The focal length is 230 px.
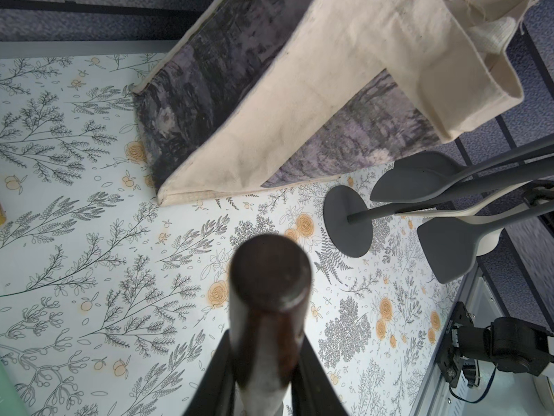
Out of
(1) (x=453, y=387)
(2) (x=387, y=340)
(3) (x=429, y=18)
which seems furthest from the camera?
(1) (x=453, y=387)

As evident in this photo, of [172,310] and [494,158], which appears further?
[494,158]

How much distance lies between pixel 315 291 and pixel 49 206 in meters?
0.366

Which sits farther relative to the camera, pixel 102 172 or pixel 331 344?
pixel 331 344

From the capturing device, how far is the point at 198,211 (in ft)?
1.021

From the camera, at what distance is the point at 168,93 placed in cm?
28.5

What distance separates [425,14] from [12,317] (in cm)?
41.9

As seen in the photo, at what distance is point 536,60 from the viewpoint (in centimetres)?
56.2

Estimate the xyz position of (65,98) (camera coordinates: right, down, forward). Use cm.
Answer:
(-24.7, -11.9, 25.3)

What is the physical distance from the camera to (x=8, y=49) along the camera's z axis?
0.237 meters

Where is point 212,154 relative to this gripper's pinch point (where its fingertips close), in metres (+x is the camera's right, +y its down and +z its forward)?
(-0.064, -0.105, 0.154)

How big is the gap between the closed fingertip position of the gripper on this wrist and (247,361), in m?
0.041

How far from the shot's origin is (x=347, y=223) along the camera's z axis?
1.558 feet

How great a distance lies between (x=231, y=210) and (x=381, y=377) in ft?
1.249

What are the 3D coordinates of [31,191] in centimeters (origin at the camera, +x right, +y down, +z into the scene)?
(-24.9, -1.6, 21.7)

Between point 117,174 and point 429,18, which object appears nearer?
point 429,18

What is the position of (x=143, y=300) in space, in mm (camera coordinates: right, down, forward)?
(-150, 96, 250)

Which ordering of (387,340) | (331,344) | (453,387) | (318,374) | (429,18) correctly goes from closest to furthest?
(318,374)
(429,18)
(331,344)
(387,340)
(453,387)

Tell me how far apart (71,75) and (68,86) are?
0.016 metres

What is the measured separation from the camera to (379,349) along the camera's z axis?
0.440 meters

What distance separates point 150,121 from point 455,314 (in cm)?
77.5

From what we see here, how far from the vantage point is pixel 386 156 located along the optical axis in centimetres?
23.6

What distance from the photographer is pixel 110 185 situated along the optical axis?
10.16 inches

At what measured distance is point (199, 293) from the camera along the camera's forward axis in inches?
11.26

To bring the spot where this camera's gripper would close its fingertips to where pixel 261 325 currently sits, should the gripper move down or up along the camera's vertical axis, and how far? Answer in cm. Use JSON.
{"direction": "up", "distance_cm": 2.9}

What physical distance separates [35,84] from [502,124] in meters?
0.932

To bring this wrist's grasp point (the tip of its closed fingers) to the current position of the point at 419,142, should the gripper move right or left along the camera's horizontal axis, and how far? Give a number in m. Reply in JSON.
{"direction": "right", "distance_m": 0.134}
